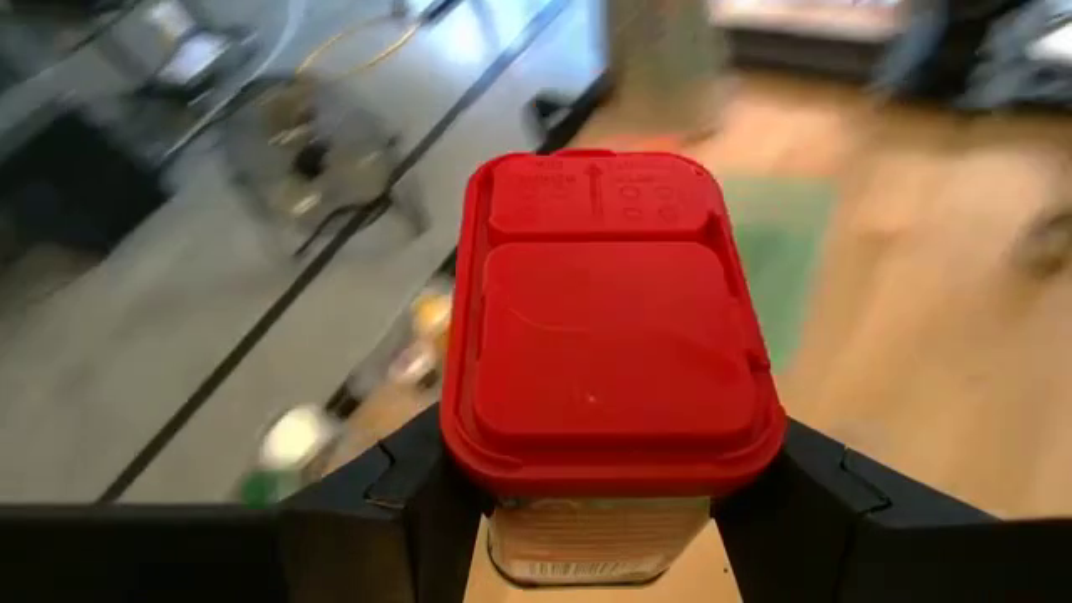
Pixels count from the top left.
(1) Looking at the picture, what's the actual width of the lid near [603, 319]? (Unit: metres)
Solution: approximately 0.046 m
